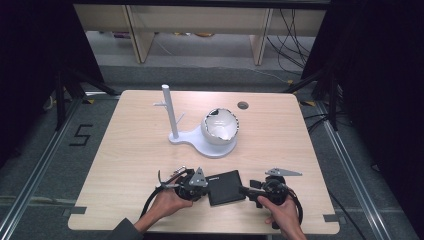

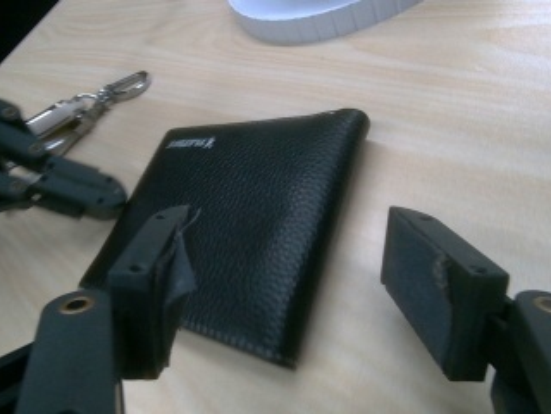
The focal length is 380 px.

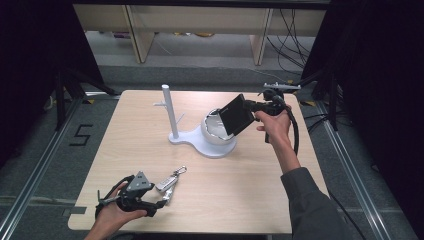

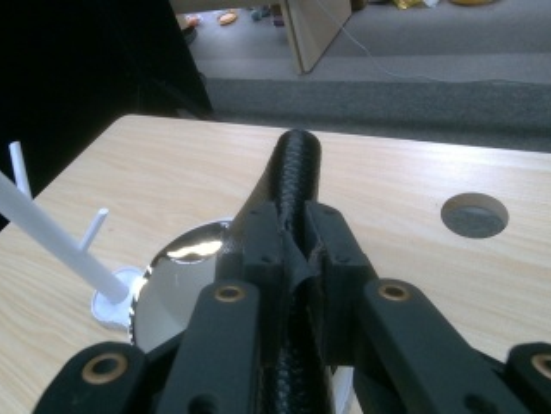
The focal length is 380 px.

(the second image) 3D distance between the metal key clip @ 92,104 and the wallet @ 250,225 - 8in.
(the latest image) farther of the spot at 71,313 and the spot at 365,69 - The spot at 365,69.
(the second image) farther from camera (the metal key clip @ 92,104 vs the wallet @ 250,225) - The metal key clip.
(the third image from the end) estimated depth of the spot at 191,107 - 9in.
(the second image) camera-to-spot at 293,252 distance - 5in.
